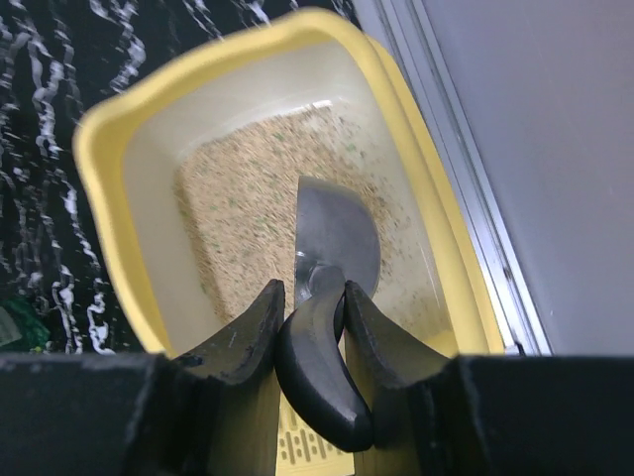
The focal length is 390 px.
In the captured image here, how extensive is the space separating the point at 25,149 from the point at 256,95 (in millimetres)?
308

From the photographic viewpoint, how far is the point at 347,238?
172 millimetres

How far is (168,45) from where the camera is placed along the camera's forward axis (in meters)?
0.443

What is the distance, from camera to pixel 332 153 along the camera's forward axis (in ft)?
1.324

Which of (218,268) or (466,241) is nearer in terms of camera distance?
(466,241)

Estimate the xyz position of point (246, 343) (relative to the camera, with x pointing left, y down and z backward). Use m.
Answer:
(0.017, 0.023, -0.087)

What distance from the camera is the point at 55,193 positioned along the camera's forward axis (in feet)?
1.512

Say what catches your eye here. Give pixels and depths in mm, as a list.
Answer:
- litter (243,212): 414 mm

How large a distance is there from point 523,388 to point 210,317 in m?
0.409

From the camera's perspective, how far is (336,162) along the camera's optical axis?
40.2 centimetres

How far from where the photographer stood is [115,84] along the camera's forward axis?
0.452 meters

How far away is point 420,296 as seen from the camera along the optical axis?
38.6 cm

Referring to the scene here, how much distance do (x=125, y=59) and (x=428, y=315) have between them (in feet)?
1.464

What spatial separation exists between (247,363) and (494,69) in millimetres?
338

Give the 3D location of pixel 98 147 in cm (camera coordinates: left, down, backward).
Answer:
(16.7, -7.1, -28.8)

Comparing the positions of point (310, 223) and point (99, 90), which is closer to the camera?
point (310, 223)

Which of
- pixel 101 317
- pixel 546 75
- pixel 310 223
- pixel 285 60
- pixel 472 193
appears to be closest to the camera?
pixel 310 223

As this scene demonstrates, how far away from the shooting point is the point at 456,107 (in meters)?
0.411
